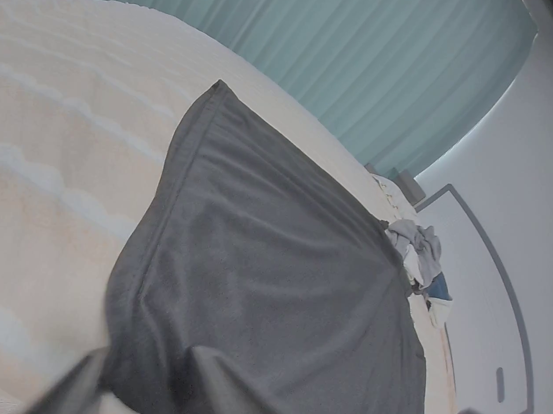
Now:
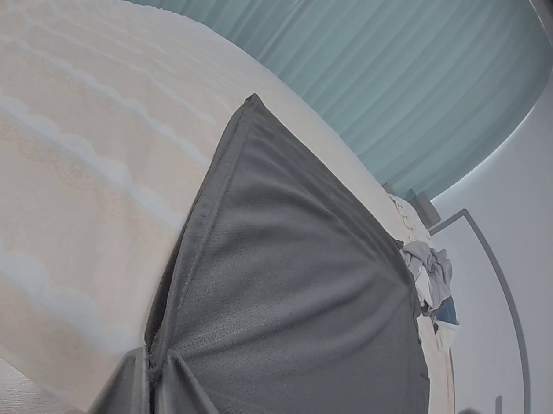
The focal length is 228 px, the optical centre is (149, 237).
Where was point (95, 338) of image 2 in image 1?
[25, 356]
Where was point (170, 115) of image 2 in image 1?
[118, 109]
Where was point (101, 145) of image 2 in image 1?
[34, 150]
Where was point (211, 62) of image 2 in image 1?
[175, 51]
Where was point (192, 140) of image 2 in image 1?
[141, 134]
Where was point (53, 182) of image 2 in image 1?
out of view
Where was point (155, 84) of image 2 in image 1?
[105, 79]
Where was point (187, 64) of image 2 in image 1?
[146, 55]
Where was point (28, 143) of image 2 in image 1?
out of view
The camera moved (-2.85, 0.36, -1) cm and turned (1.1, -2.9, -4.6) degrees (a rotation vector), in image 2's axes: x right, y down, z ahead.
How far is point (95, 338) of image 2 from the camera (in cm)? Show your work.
Same point in image 1: (25, 356)
Lens distortion: too large to triangulate
Depth by eye ≈ 9.4 cm
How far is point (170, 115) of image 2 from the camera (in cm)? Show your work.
Same point in image 1: (118, 109)
Lens distortion: too large to triangulate
Depth by eye ≈ 19.7 cm
